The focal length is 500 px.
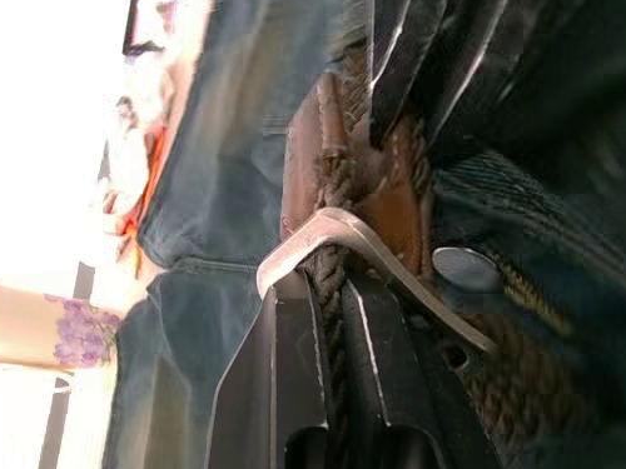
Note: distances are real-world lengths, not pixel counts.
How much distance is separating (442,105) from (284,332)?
0.175ft

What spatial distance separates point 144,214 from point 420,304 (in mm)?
446

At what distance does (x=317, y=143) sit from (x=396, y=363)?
5.2cm

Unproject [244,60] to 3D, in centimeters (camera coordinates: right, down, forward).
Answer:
(-5.3, -13.2, 37.5)

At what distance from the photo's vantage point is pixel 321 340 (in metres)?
0.068

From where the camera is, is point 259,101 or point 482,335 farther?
point 259,101

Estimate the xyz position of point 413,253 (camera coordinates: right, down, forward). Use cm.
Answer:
(1.8, 0.3, 9.1)

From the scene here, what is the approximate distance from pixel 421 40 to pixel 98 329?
44.7 cm

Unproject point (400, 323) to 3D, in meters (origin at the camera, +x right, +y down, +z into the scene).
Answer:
(0.012, 0.013, 0.070)

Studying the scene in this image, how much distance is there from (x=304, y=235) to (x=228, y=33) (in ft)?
1.293

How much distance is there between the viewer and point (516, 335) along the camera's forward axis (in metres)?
0.090

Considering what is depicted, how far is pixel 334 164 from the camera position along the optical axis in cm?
9.5

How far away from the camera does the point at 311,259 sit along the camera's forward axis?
0.291 ft

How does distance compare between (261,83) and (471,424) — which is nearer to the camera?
(471,424)

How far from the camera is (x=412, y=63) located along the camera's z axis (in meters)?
0.088

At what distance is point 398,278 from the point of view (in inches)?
3.27

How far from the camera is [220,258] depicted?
0.971ft

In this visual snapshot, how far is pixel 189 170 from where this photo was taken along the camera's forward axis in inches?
16.53

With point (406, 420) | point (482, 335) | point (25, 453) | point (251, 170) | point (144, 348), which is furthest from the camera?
point (25, 453)

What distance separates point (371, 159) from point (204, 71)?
16.16 inches

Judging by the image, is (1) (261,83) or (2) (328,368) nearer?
(2) (328,368)

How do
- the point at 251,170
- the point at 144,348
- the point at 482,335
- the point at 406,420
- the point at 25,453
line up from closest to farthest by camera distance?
the point at 406,420
the point at 482,335
the point at 251,170
the point at 144,348
the point at 25,453

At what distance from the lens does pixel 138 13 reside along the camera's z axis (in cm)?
84.4
